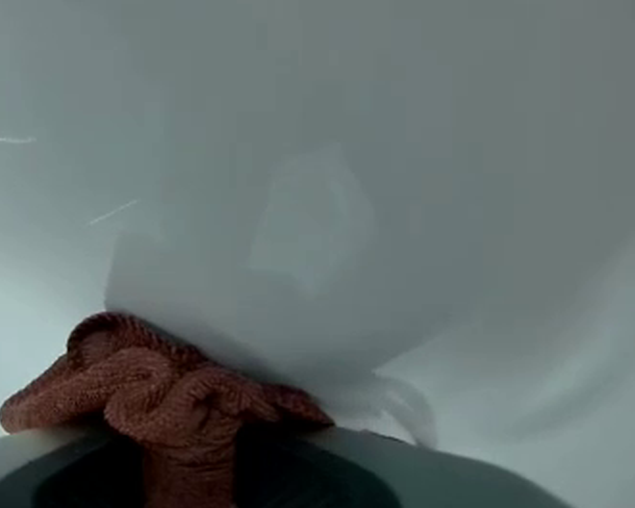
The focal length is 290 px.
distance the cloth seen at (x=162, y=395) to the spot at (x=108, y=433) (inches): 1
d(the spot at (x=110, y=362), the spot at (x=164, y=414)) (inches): 1
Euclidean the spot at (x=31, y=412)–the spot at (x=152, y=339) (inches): 2
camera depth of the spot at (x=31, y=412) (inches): 2
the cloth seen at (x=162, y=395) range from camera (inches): 3
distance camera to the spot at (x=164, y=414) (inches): 3
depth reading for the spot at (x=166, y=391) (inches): 3
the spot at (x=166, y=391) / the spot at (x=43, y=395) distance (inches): 2
